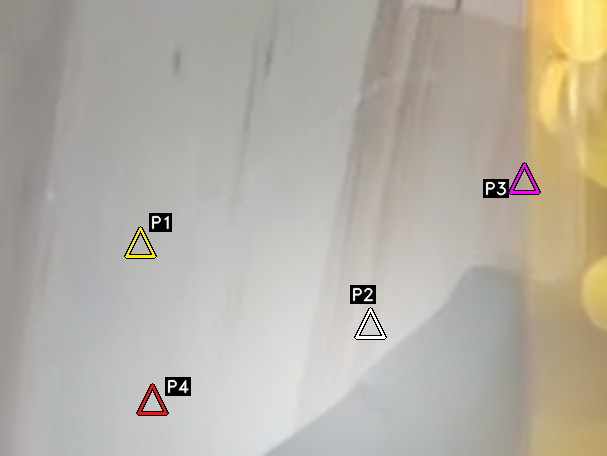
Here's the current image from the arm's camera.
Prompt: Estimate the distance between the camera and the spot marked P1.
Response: 11.0 centimeters

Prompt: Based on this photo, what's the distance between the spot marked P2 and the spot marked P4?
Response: 2.6 centimeters

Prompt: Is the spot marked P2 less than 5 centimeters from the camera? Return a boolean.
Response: False

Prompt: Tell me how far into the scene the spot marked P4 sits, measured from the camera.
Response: 11.5 centimeters

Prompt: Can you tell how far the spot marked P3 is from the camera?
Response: 9.8 centimeters

